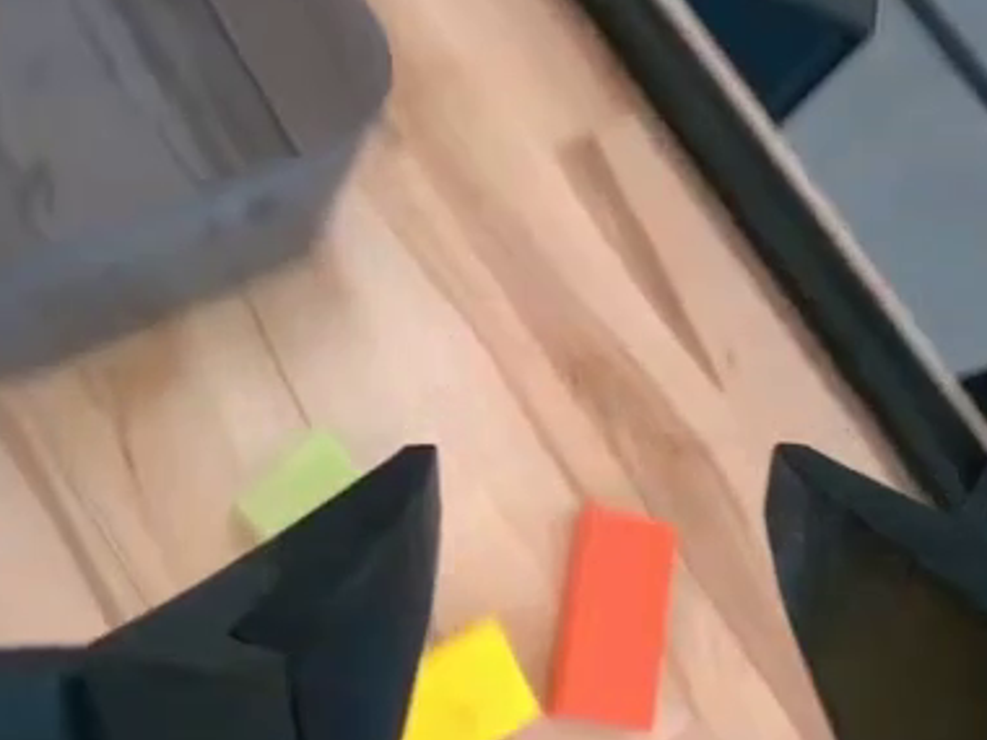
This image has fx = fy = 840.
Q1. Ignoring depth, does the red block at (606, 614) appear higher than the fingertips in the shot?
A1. no

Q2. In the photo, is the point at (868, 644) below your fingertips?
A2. yes

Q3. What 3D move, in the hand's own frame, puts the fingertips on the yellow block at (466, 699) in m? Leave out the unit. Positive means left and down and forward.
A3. +0.028, +0.117, +0.083

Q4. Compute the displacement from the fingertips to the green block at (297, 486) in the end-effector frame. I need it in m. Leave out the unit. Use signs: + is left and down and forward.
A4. +0.077, +0.068, +0.113

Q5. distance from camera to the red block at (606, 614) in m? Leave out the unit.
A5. 0.246

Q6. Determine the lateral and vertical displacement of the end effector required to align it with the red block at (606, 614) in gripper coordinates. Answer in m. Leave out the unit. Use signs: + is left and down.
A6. -0.012, +0.107

